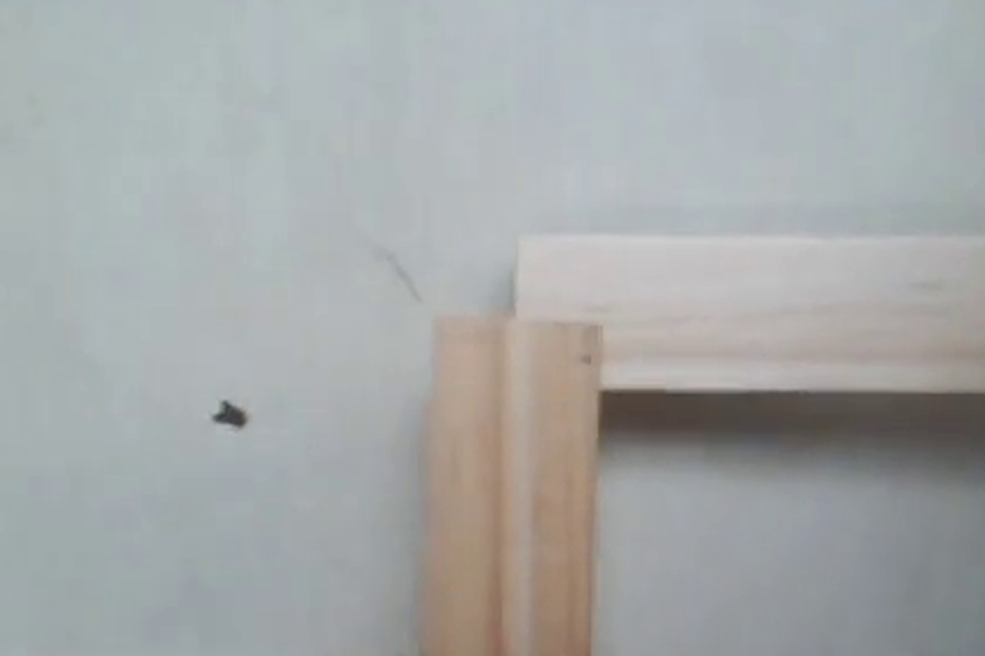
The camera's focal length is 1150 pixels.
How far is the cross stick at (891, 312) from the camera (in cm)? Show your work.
Actual span ≈ 1.6 cm
Edges: (890, 392), (892, 238)
Apparent span = √((892 − 890)² + (392 − 238)²) = 154 px
Depth = focal length × actual span / apparent span = 1150 × 1.6 / 154 = 11.9 cm
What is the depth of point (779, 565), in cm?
14.1
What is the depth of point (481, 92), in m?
0.136
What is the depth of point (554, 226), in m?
0.138
